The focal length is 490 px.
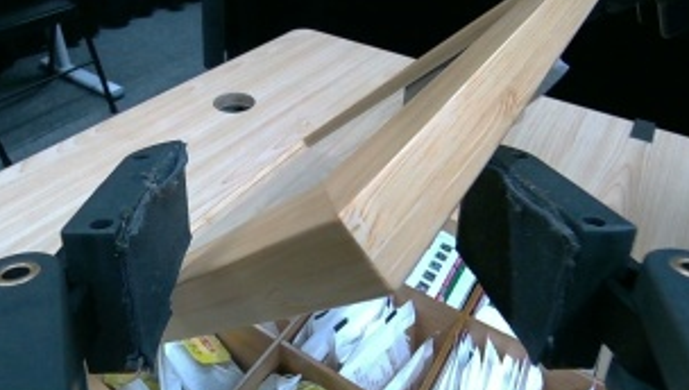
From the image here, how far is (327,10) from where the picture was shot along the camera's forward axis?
1.269 meters

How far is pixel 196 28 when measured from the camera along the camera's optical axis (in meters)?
2.489

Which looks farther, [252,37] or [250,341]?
[252,37]

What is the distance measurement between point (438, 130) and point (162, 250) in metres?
0.055

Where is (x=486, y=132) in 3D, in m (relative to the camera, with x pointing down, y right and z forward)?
(-0.012, 0.027, 0.100)

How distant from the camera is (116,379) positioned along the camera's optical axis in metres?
0.229

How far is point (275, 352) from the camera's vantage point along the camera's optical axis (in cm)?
23.8

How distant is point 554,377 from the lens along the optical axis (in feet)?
0.817

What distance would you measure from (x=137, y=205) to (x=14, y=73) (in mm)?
2372

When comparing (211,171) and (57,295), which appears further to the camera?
(211,171)

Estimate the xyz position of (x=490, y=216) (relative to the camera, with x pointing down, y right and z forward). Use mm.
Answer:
(4, 28, 100)

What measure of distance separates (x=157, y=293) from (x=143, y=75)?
7.148ft

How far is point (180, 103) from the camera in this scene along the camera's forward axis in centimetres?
56.2

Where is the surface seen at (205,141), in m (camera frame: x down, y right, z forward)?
(-0.056, -0.147, 0.504)

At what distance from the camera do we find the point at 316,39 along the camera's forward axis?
0.739 meters

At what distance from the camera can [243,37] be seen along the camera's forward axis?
159.0 cm

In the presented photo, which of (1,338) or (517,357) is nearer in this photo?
(1,338)

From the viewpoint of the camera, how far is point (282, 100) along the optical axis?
0.583 metres

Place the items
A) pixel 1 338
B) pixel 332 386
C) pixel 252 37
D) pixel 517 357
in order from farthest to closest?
pixel 252 37, pixel 517 357, pixel 332 386, pixel 1 338

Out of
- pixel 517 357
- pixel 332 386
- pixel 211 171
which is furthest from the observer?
pixel 211 171
